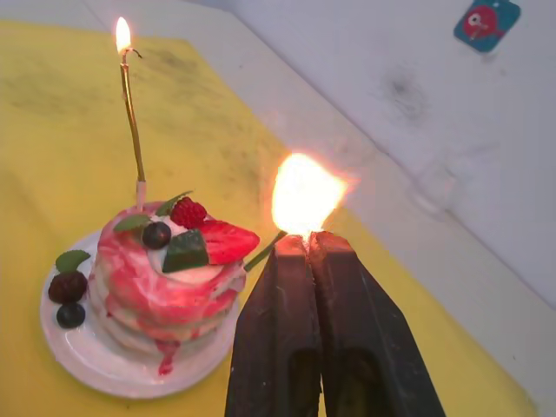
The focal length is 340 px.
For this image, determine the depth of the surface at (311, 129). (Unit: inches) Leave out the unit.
23

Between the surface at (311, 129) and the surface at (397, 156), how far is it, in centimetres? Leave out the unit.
20

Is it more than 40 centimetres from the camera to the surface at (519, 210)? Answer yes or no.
yes

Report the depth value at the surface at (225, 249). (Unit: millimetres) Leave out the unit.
184

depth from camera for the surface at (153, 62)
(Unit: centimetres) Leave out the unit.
46

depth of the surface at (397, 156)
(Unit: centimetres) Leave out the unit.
66

